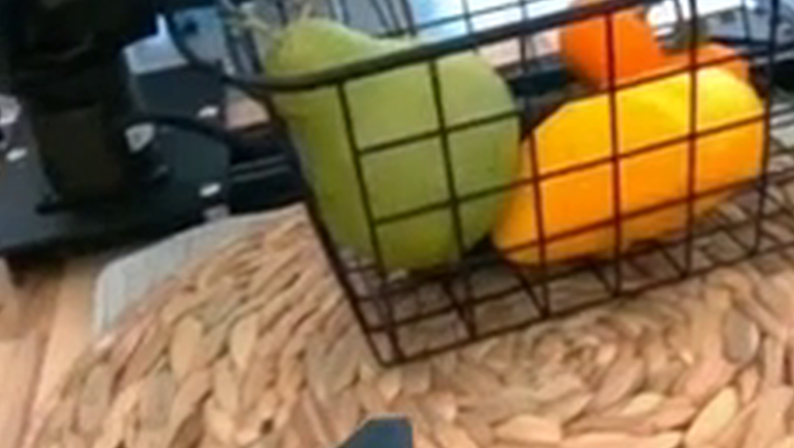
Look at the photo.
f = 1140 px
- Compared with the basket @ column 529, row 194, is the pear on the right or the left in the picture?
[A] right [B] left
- B
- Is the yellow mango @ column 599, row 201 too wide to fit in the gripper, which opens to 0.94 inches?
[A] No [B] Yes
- B
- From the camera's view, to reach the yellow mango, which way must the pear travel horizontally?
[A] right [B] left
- A
